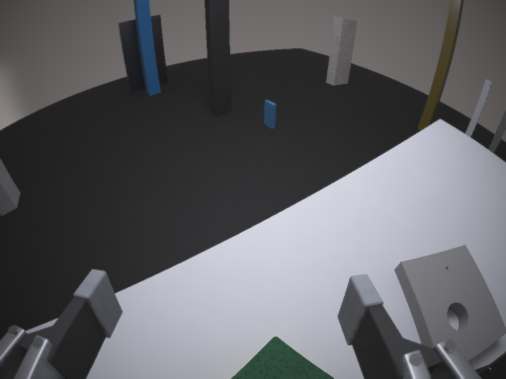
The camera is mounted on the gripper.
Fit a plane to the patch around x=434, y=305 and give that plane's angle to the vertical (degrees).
90°.
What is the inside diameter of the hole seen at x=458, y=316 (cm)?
4 centimetres.
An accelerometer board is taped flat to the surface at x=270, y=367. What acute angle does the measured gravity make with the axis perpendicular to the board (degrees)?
0°.
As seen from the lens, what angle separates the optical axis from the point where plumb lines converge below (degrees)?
48°.
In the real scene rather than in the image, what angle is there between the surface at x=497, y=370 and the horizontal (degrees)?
45°.
